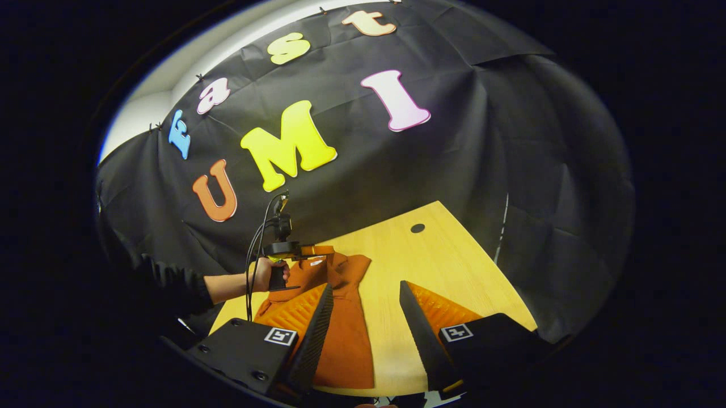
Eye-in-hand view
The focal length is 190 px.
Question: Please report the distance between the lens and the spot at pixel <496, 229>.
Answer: About 805 mm

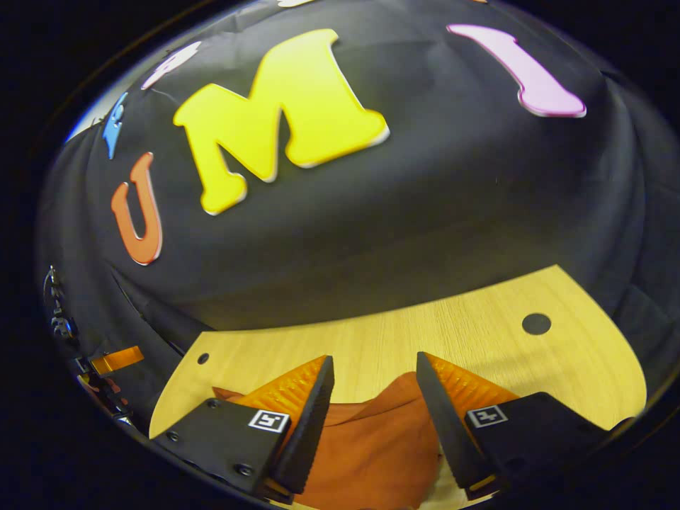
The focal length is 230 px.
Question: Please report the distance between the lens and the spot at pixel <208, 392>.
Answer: About 394 mm

